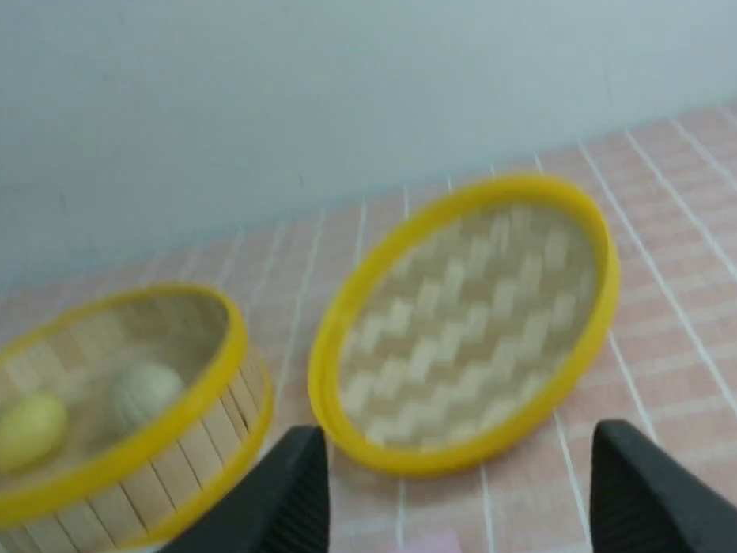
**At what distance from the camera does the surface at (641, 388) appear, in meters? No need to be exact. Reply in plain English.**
The camera is separated from the surface at (641, 388) by 0.42 m.

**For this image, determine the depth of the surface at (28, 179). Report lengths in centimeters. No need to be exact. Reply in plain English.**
The surface at (28, 179) appears at a camera distance of 82 cm.

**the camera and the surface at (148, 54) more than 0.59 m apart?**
Yep.

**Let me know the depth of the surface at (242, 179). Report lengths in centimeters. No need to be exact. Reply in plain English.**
The camera sees the surface at (242, 179) at a depth of 80 cm.

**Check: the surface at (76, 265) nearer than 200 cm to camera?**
Yep.

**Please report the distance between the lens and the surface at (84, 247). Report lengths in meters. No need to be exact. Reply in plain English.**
The z-distance from the camera to the surface at (84, 247) is 0.86 m.

